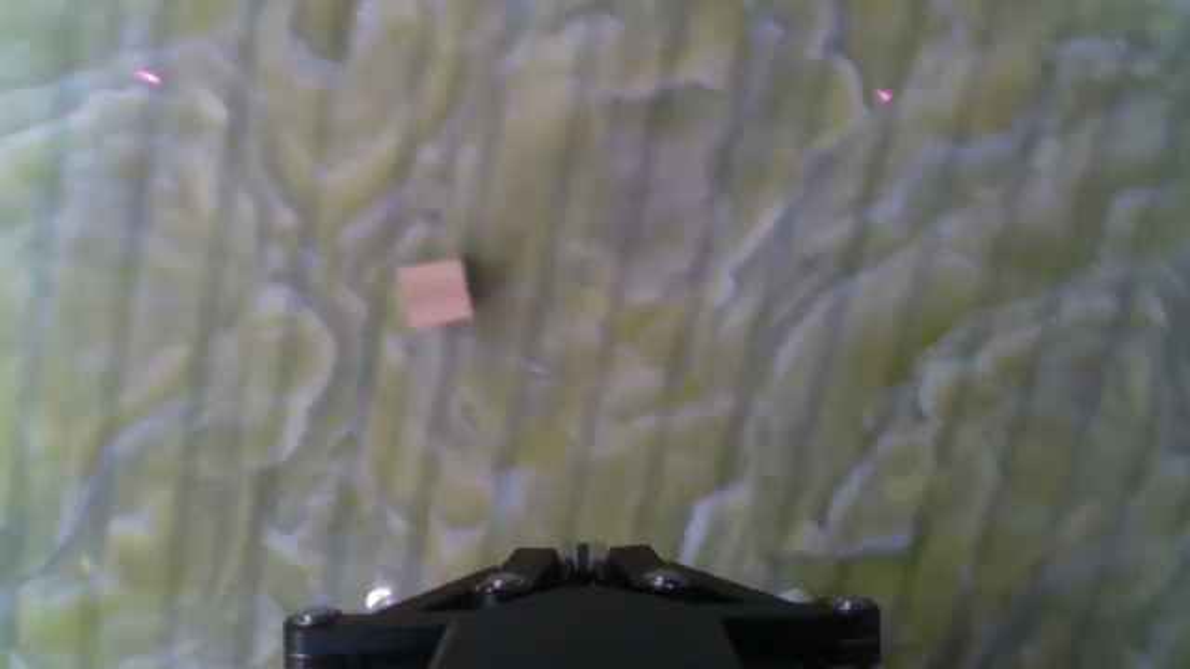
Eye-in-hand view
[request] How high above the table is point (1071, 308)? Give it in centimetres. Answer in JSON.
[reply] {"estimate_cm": 0.0}
